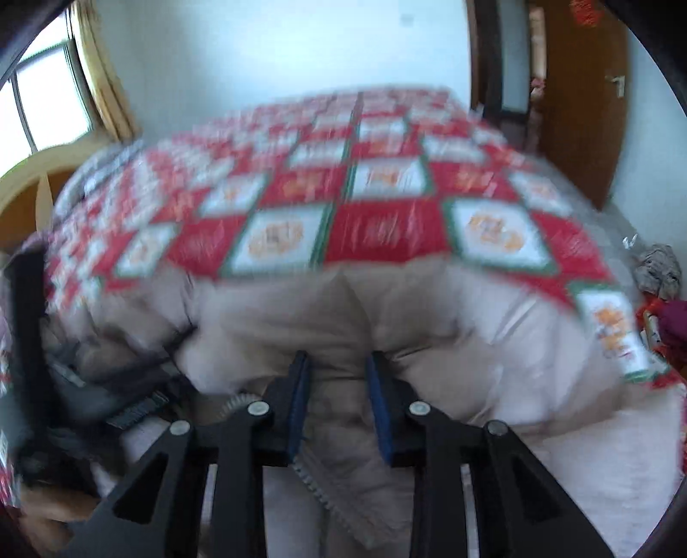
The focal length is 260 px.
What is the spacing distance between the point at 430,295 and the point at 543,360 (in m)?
0.070

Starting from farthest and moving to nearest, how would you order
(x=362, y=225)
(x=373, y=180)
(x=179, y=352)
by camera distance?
(x=373, y=180), (x=362, y=225), (x=179, y=352)

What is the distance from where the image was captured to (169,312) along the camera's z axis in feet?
0.525

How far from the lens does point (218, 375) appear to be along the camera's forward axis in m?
0.123

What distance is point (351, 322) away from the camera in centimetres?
12.9

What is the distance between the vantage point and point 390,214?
0.219m

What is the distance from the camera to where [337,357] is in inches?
4.92

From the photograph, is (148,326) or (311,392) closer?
(311,392)

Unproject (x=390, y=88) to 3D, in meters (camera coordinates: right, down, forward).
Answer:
(0.191, -0.709, 0.699)

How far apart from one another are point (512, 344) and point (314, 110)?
2.269ft

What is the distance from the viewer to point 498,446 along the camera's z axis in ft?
0.178

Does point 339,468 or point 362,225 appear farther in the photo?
point 362,225

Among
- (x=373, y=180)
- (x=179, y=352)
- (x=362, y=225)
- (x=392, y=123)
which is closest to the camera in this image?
(x=179, y=352)

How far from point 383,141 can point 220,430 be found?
1.270 ft

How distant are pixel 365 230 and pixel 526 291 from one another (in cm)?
13.3

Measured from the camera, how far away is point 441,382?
108mm

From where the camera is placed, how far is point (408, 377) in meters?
0.115

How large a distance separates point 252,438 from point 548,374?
129mm

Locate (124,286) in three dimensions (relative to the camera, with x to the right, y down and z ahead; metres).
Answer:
(-0.239, -0.005, 0.225)

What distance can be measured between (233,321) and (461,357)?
0.120m

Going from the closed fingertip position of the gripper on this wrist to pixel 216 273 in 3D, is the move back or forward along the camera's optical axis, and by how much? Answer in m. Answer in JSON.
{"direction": "forward", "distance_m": 0.080}

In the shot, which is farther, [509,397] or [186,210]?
[186,210]

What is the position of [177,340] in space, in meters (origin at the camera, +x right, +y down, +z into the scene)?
(-0.104, 0.032, 0.147)

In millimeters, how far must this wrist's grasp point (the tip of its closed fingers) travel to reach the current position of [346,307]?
29

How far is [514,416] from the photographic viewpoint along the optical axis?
88 mm

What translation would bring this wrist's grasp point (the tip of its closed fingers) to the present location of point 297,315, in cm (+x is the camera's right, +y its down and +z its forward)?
(-2.0, -2.5, 0.1)

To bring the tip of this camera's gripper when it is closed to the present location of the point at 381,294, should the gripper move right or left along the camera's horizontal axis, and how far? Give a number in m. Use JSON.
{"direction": "right", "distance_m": 0.022}
